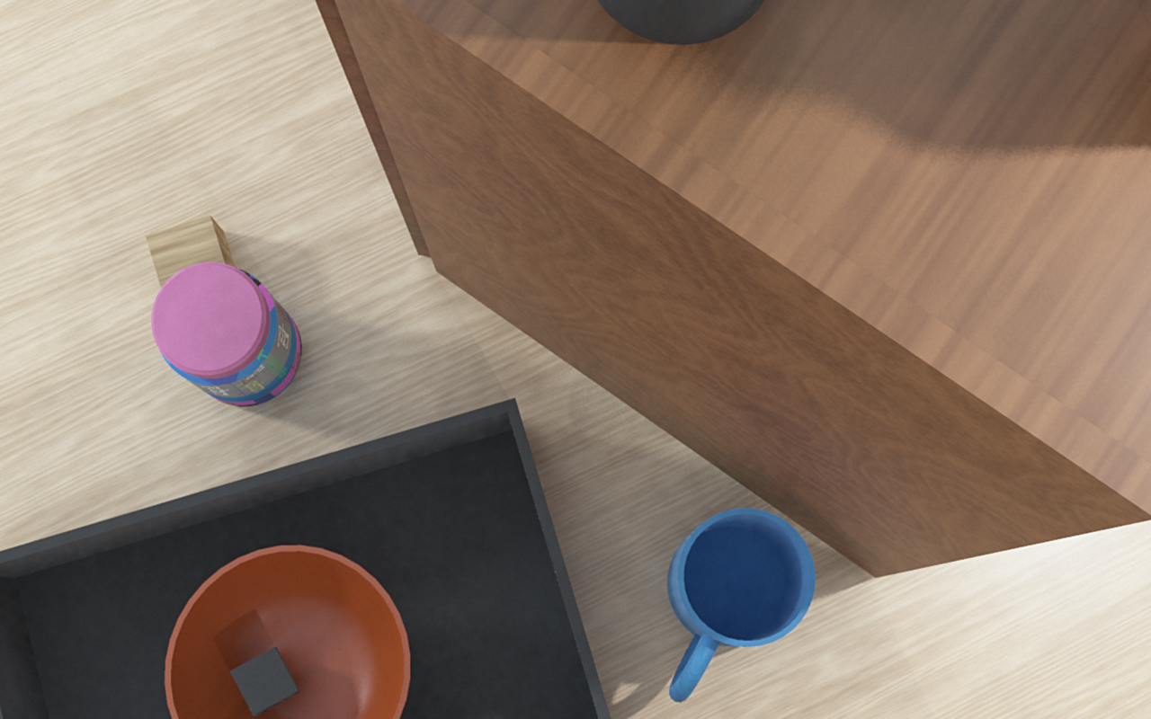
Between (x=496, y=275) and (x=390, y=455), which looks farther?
(x=390, y=455)

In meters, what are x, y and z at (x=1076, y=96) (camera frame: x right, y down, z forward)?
(0.151, -0.079, 0.494)

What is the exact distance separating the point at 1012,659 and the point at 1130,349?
1.523 ft

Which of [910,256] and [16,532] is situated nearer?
[910,256]

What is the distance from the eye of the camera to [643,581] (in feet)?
2.998

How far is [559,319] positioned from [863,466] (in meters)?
0.207

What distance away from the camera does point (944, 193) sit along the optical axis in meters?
0.489

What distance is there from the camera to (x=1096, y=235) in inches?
19.18

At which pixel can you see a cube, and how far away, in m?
(264,681), 0.842 m

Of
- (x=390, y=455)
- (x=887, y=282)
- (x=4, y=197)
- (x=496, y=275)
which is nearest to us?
(x=887, y=282)

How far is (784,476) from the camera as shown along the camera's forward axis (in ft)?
2.655

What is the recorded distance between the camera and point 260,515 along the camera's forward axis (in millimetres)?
917

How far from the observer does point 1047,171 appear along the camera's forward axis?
49.0 centimetres

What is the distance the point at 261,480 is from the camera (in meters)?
0.848

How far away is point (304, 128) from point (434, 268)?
114 millimetres

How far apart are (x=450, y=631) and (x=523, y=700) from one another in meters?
0.056

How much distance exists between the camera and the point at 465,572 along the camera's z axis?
0.912 m

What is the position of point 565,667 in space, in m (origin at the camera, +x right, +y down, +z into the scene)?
(-0.006, 0.170, 0.903)
